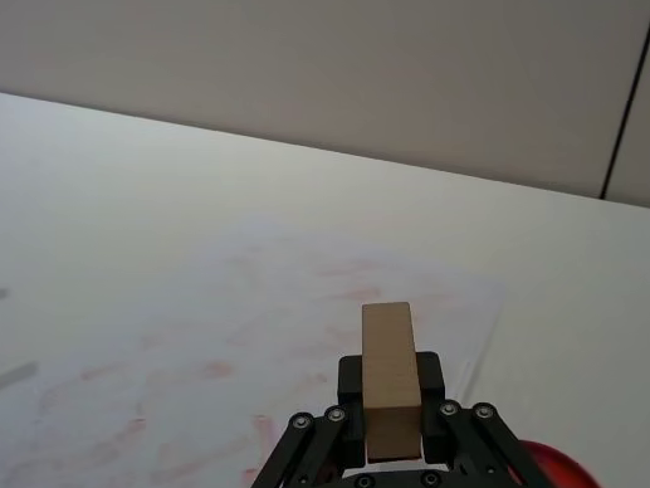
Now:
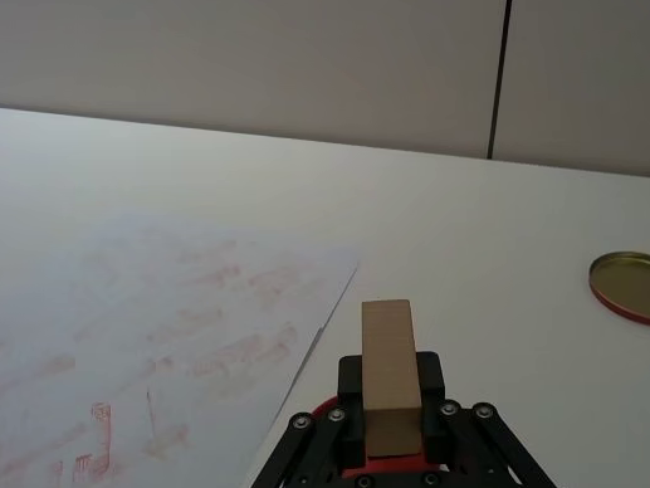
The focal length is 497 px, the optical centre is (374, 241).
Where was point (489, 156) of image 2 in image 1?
[603, 196]
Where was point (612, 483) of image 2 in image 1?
out of view
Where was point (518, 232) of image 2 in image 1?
[648, 280]
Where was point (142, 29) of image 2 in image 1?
[258, 45]
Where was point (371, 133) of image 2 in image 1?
[478, 163]
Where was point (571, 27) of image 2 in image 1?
out of view
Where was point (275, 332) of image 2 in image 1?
hidden
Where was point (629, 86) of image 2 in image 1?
out of view
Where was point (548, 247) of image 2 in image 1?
out of view
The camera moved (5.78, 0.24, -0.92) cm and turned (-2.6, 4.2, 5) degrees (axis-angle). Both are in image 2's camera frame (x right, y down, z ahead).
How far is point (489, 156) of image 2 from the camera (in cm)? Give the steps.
Match in image 1: (603, 196)
Lens distortion: small
With the camera's turn undone = (603, 196) rotated by (2.6, -4.2, -5) degrees = (556, 157)
Parallax in x = 556 − 489 = 67 px
Pixels from centre = 556 − 374 = 182 px
Depth = (focal length × move right − pixels from centre × move ahead) / parallax = (497 × 5.78 − 182 × (-0.92)) / 67 = (2872.66 − (-167.44)) / 67 = 3040.1 / 67 = 45.4 cm
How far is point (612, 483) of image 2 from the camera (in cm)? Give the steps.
Match in image 1: out of view, so can't triangulate
Estimated depth ≈ 21.1 cm
